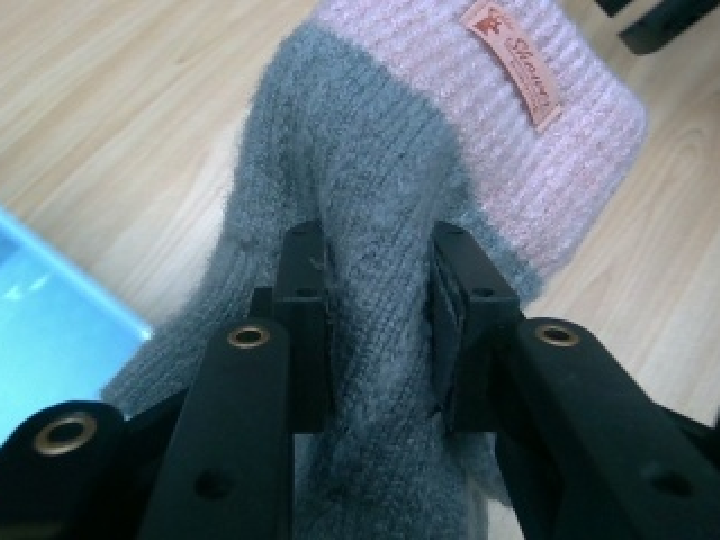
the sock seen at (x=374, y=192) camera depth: 9.9 centimeters
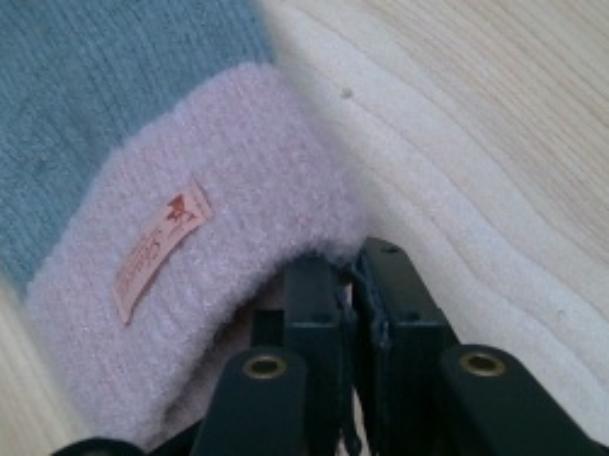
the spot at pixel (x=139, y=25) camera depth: 16.8 centimeters
